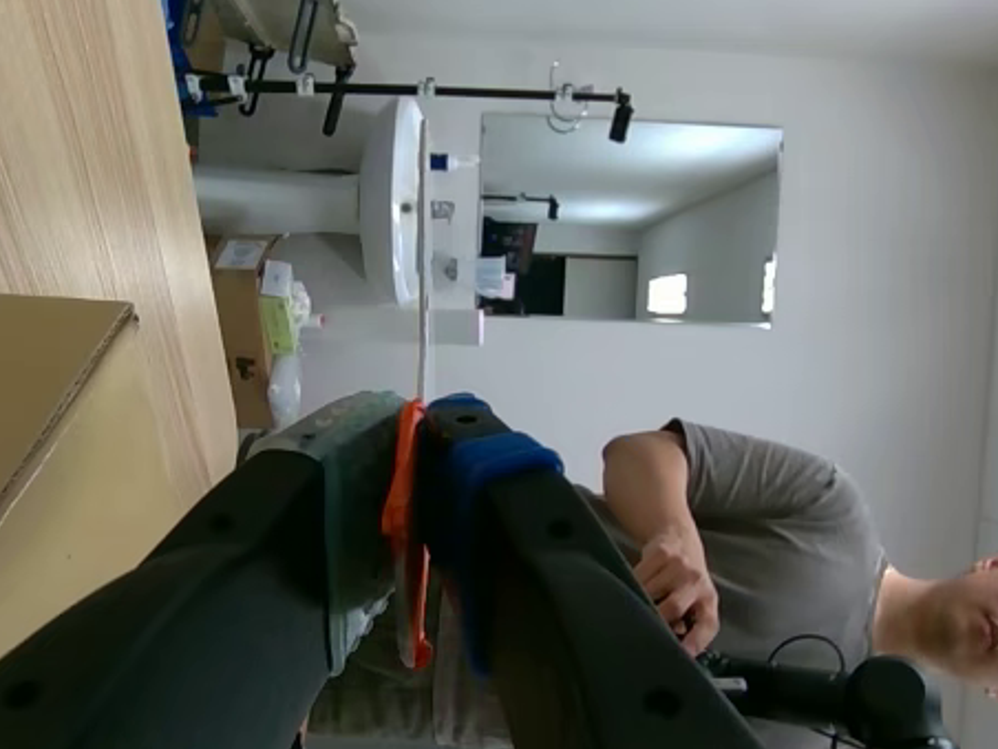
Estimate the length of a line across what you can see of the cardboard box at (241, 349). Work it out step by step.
Real size: about 49.8 cm
Edge pixels: (241, 237), (241, 427)
Size in the image = 427 - 237 = 190 px
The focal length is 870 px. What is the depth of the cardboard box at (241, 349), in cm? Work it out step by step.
Depth = focal length * real size / size in the image = 870 * 49.8 / 190 = 228.0 cm
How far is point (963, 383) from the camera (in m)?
2.527
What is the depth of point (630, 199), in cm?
260.0
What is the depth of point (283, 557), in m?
0.091
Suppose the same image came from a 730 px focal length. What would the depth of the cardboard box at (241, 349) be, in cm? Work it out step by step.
Depth = focal length * real size / size in the image = 730 * 49.8 / 190 = 191.3 cm
